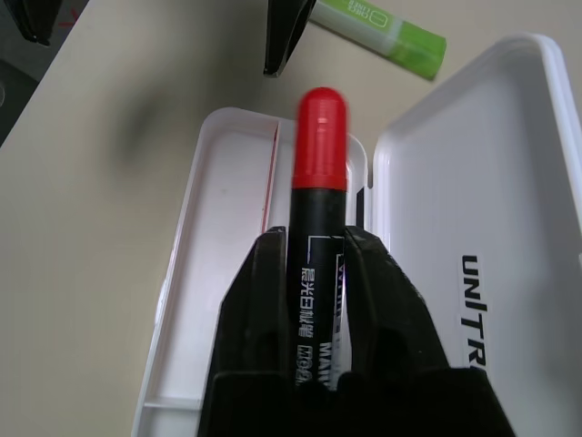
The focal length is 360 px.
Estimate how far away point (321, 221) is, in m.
0.110
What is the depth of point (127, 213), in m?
0.163
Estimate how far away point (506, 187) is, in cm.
11.6
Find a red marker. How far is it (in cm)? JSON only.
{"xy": [320, 137], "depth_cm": 11.6}
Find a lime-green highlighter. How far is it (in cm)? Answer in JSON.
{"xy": [376, 32], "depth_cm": 22.5}
